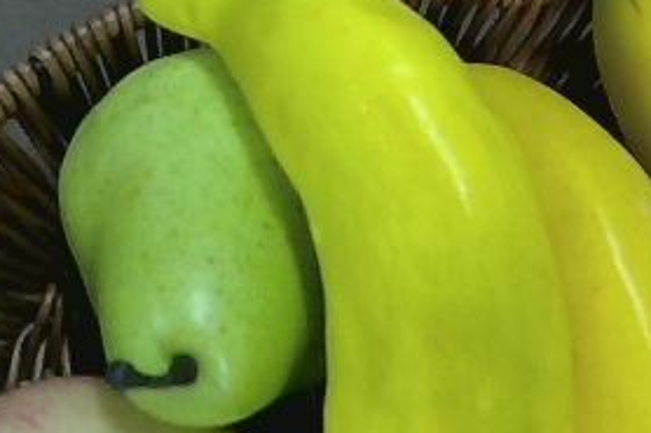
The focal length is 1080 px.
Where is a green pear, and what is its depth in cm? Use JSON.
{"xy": [186, 230], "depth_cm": 18.8}
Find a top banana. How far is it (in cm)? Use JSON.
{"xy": [446, 324], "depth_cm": 16.5}
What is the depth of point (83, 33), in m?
0.230
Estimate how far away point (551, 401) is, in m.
0.165
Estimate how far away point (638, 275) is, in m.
0.178
